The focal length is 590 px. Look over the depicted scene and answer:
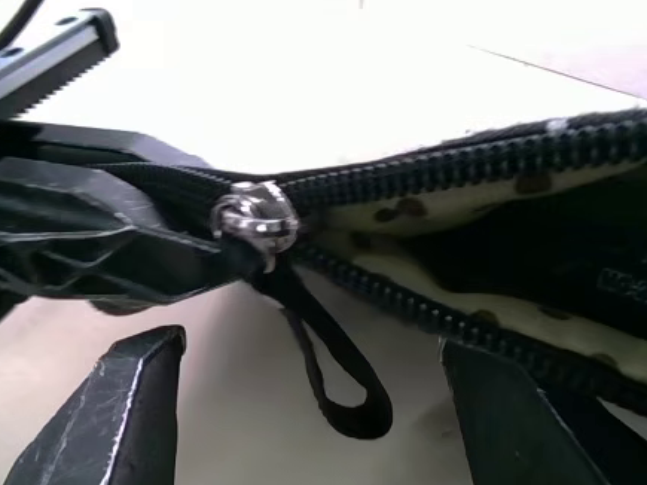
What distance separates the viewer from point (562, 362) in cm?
7.1

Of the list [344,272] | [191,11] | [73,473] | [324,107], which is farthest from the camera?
[191,11]

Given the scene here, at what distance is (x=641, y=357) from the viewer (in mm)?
70

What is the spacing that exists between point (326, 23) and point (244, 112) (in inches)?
2.55

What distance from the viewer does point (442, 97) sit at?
222 mm

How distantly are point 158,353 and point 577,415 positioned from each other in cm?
5.6

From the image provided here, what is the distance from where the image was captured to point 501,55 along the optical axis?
227 millimetres

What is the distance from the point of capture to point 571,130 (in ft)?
0.223

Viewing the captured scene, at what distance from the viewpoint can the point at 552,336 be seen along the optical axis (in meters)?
0.072

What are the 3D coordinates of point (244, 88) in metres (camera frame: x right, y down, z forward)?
(-0.036, -0.070, 0.269)

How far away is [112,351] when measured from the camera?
0.273ft

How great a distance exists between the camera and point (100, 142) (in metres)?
0.109

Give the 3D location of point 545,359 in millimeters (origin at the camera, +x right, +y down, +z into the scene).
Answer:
(26, 14, 72)

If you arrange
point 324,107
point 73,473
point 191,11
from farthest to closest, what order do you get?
1. point 191,11
2. point 324,107
3. point 73,473

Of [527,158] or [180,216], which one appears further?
[180,216]

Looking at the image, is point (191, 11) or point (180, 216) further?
point (191, 11)

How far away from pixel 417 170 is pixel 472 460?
0.145ft

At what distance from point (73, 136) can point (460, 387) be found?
8.5cm

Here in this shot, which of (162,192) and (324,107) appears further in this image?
(324,107)

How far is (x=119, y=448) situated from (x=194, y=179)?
0.149 feet

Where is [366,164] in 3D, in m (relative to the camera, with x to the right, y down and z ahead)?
(0.005, -0.010, 0.076)

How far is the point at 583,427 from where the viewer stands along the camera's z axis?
0.067 meters

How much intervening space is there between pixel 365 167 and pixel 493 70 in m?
0.166
